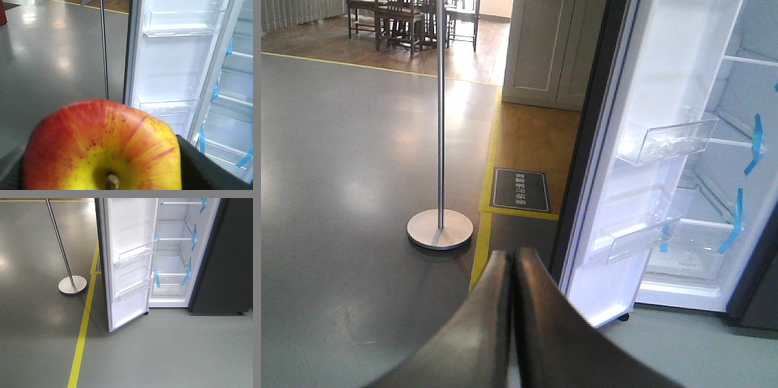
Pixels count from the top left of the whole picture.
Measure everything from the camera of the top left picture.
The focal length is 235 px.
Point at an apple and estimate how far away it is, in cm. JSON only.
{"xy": [101, 158], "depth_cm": 8.8}
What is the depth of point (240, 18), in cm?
133.9
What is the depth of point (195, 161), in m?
0.088
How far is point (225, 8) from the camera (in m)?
0.882
